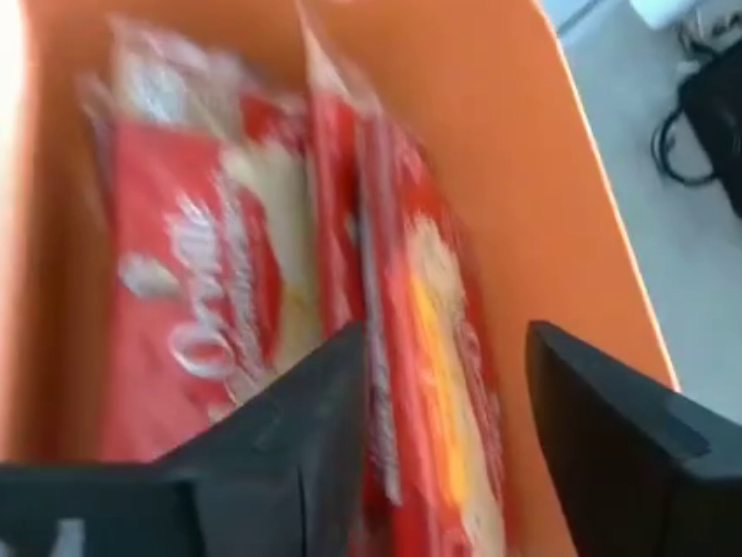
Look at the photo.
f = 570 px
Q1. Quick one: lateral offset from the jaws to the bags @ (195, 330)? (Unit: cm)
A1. My estimate is 7.0 cm to the left.

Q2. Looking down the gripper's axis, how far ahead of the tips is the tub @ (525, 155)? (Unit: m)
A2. 0.120 m more.

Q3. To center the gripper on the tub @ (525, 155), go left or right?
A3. My answer: right.

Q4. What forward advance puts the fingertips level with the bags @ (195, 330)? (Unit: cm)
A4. 4.7 cm more.

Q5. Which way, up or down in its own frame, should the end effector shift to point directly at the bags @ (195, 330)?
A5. Move the gripper down.

